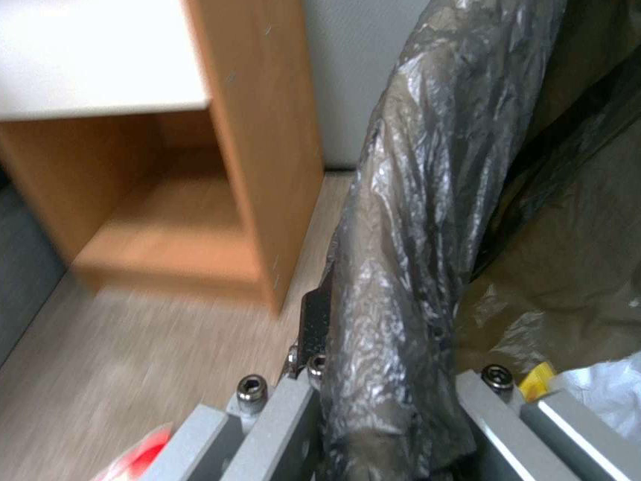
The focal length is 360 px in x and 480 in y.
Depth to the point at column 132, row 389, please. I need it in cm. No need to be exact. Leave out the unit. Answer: 51
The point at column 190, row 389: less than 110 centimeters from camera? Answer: Yes
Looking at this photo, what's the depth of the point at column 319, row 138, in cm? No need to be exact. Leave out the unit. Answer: 70
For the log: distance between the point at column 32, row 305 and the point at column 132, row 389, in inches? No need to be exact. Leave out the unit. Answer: 9
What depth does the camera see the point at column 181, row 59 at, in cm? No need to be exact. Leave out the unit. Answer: 38
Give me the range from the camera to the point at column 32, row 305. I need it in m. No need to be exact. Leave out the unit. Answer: 0.59
